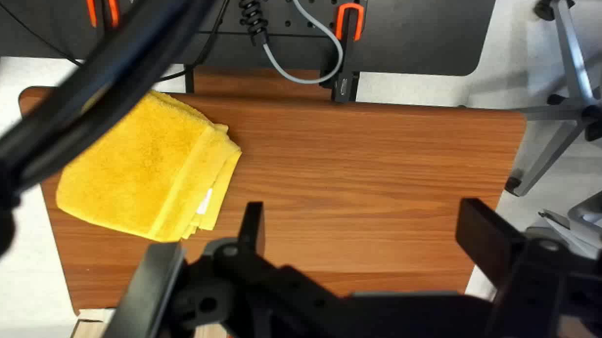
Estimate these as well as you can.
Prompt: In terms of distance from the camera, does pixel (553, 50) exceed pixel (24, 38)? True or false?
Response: True

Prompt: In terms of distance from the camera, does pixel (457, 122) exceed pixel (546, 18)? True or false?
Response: False

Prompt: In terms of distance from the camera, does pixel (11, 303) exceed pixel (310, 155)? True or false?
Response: True

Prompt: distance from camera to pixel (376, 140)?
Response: Around 44.5 cm

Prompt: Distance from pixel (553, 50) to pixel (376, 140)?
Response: Around 99.0 cm

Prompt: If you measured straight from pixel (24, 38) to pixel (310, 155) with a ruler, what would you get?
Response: Around 34.1 cm

